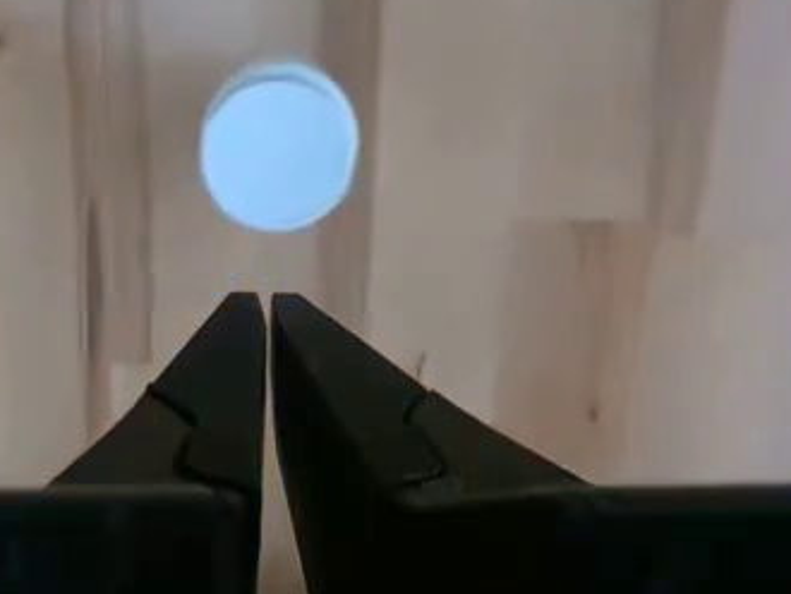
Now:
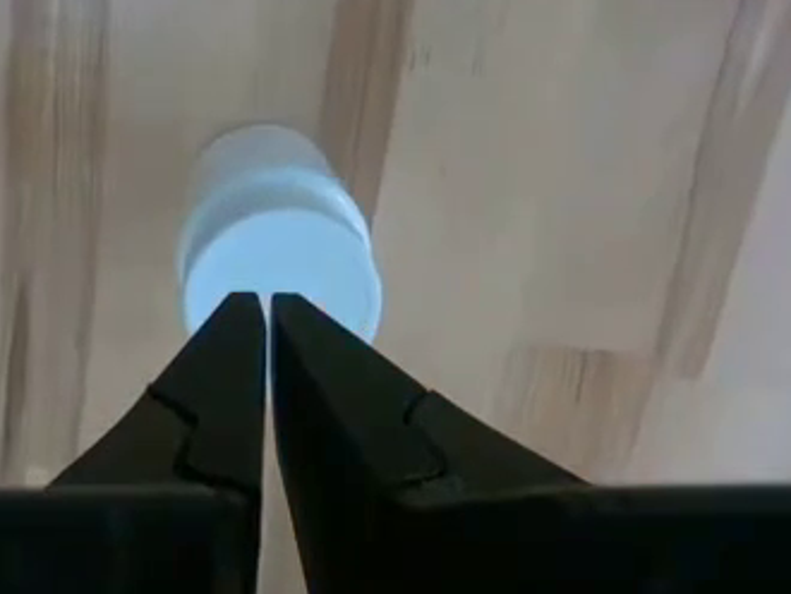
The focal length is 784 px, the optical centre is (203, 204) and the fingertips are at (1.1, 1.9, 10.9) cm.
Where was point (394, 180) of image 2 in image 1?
[389, 92]
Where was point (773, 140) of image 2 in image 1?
[726, 12]
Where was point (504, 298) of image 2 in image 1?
[501, 181]
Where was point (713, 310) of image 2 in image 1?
[696, 170]
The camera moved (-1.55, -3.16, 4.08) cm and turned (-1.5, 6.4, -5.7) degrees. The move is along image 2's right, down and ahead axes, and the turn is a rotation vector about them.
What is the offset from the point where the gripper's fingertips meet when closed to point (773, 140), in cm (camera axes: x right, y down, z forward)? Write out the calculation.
Match in image 1: (726, 12)
Lens distortion: small
Corrected for the turn = (726, 12) rotated by (1.5, -6.4, 5.7) degrees = (626, 49)
Parallax in x = 626 - 773 = -147 px
Pixels from centre = 626 - 203 = 423 px
Depth = (focal length * move right - pixels from centre * move ahead) / parallax = (784 * (-1.55) - 423 * 4.08) / (-147) = (-1215.2 - 1725.84) / (-147) = -2941.04 / (-147) = 20.0 cm
Right of the camera: about 14.7 cm
Down from the camera: about -1.7 cm
Offset = (right, down, depth) - fingertips = (14.7, -1.7, 20.0) - (1.1, 1.9, 10.9) = (13.6, -3.6, 9.1) cm
Is that point where the fingertips would close? no
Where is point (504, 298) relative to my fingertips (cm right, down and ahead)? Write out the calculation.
Match in image 1: (501, 181)
Lens distortion: small
Corrected for the turn = (501, 181) rotated by (1.5, -6.4, 5.7) degrees = (407, 186)
Parallax in y = 186 - 298 = -112 px
Pixels from centre = 186 - 204 = -18 px
Depth = (focal length * move down - pixels from centre * move ahead) / parallax = (784 * (-3.16) - (-18) * 4.08) / (-112) = (-2477.44 - (-73.44)) / (-112) = -2404 / (-112) = 21.5 cm
Right of the camera = (x - centre x) * depth / focal length = (504 - 203) * 21.5 / 784 = 8.3 cm
Down from the camera = (y - centre y) * depth / focal length = (298 - 204) * 21.5 / 784 = 2.6 cm
Offset = (right, down, depth) - fingertips = (8.3, 2.6, 21.5) - (1.1, 1.9, 10.9) = (7.2, 0.7, 10.6) cm
Is that point where the fingertips would close? no
